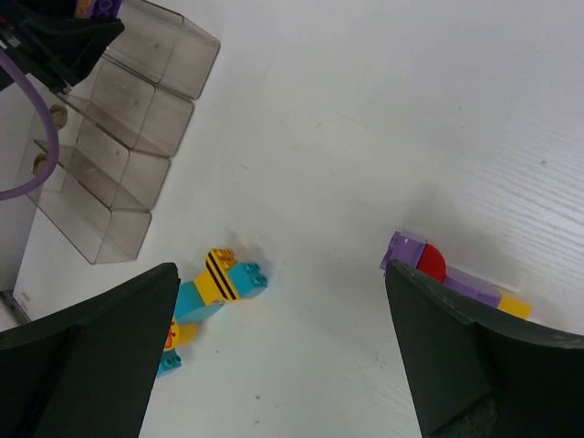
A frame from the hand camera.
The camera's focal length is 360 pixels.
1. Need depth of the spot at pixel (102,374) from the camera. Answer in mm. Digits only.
91
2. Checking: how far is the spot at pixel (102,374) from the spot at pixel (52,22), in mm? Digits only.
350
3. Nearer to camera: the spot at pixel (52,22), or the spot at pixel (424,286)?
spot at pixel (424,286)
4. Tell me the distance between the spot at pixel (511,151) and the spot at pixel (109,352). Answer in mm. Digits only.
297
